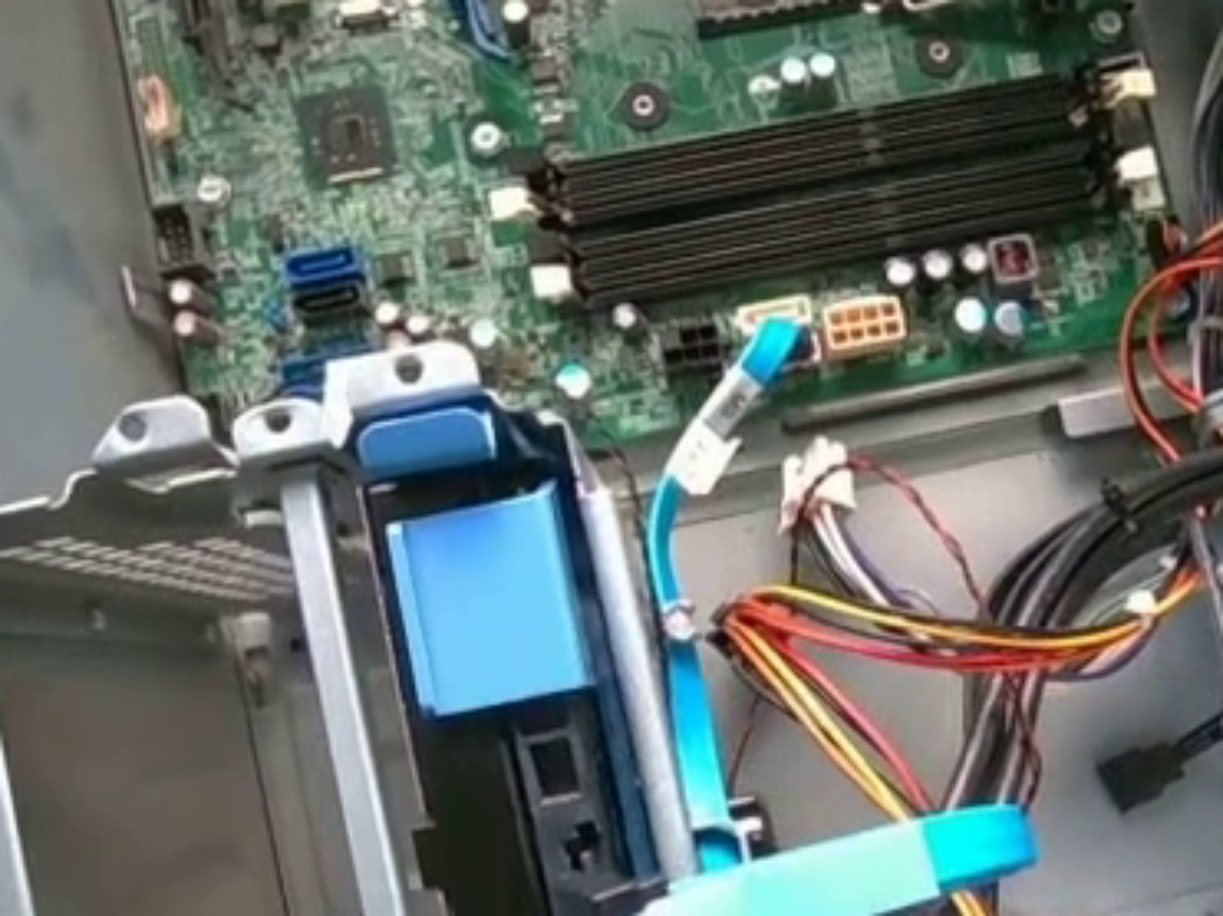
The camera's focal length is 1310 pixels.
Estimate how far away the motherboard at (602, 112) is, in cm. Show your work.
True size ≈ 24.1 cm
Endpoints: (136, 112), (1142, 112)
Size in pixels = 1142 − 136 = 1006 px
Depth = focal length × true size / size in pixels = 1310 × 24.1 / 1006 = 31.4 cm
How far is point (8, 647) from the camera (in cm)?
21.1
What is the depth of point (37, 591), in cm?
22.0
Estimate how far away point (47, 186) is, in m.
0.266
